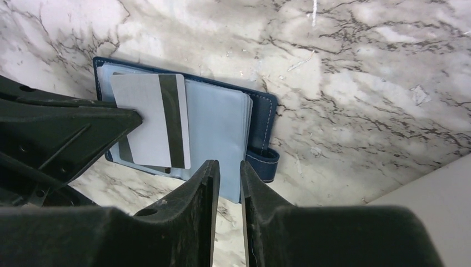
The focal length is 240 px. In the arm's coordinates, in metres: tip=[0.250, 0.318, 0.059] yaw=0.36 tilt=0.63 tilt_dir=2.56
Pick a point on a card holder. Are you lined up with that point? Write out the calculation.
Card holder: at (262, 157)
Going straight down, the gripper lands at: (250, 141)
Offset right in the image ≈ 0.010 m
Offset up in the image ≈ -0.010 m
Image right, in the arm's axes = (cos(yaw), sin(yaw)) = (cos(0.36), sin(0.36)) = (0.936, 0.352)
Image up, in the arm's axes = (-sin(yaw), cos(yaw)) = (-0.352, 0.936)
Move = offset right · image right + offset up · image up = 0.010 · (0.936, 0.352) + (-0.010) · (-0.352, 0.936) = (0.013, -0.006) m
Goal = tip + move = (0.250, 0.318) + (0.013, -0.006) = (0.263, 0.312) m
Length of the move = √(0.013² + (-0.006)²) = 0.014 m
Lined up (within 0.02 m)? 0.014 < 0.02, so yes
